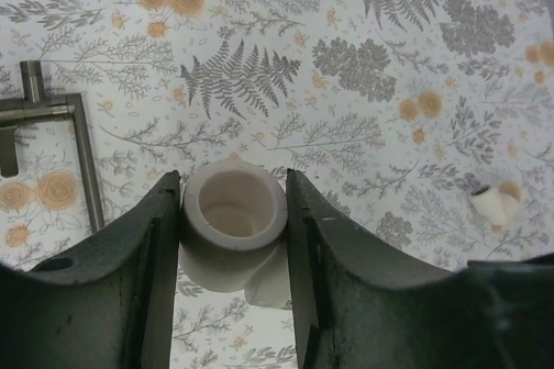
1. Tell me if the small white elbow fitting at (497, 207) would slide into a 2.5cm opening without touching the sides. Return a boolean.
false
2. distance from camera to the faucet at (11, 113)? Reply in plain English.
From where the picture was taken, the faucet at (11, 113) is about 41.1cm away.
